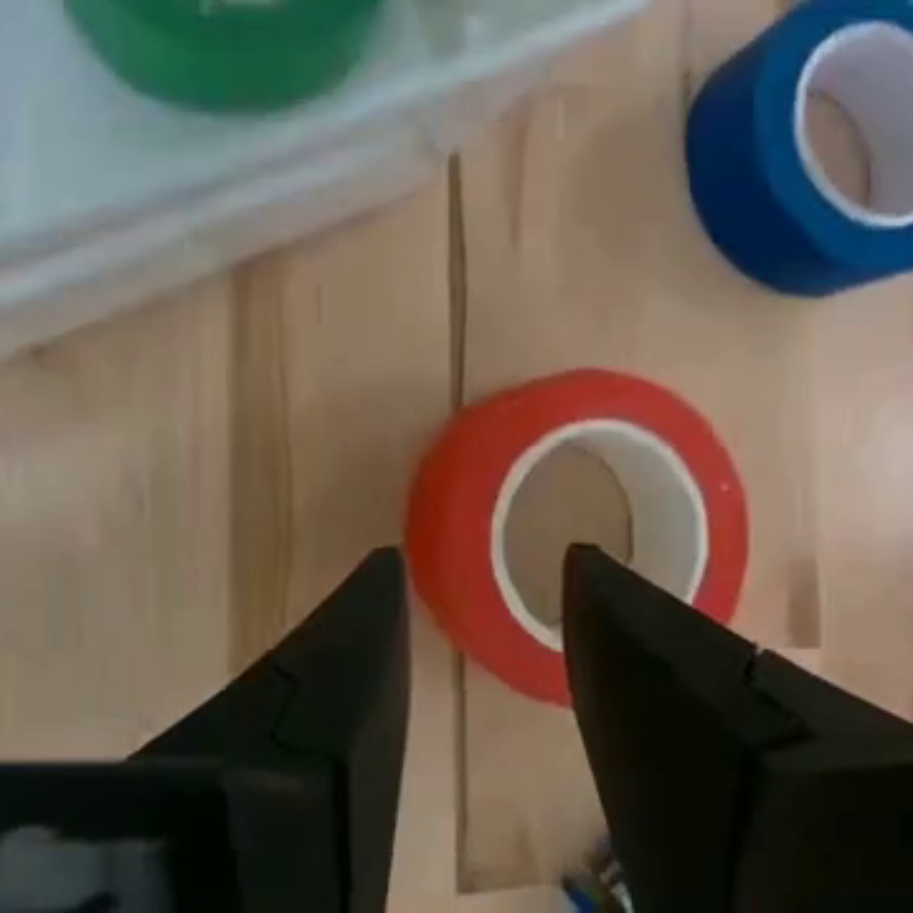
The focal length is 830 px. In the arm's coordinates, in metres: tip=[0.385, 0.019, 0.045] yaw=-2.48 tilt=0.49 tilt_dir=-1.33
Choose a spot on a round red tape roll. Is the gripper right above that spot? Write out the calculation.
Round red tape roll: pixel (599, 409)
Spot straight below the gripper: (439, 577)
Offset right in the image ≈ 0.031 m
Offset up in the image ≈ 0.032 m
Image right, in the arm's axes = (cos(yaw), sin(yaw)) = (cos(-2.48), sin(-2.48)) = (-0.789, -0.614)
Image up, in the arm's axes = (-sin(yaw), cos(yaw)) = (0.614, -0.789)
Move = offset right · image right + offset up · image up = 0.031 · (-0.789, -0.614) + 0.032 · (0.614, -0.789) = (-0.005, -0.044) m
Goal = tip + move = (0.385, 0.019) + (-0.005, -0.044) = (0.380, -0.025) m
Distance to move = √((-0.005)² + (-0.044)²) = 0.044 m
Lined up (within 0.02 m)? 0.044 ≥ 0.02, so no
